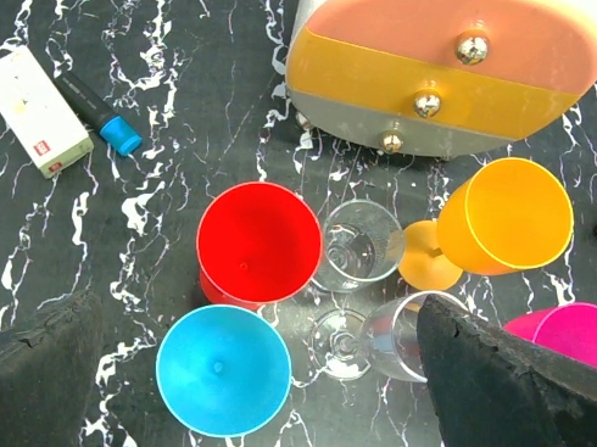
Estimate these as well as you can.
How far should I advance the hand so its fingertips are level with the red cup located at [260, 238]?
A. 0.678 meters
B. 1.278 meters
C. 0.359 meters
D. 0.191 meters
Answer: D.
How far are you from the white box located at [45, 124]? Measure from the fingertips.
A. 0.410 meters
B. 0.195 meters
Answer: A.
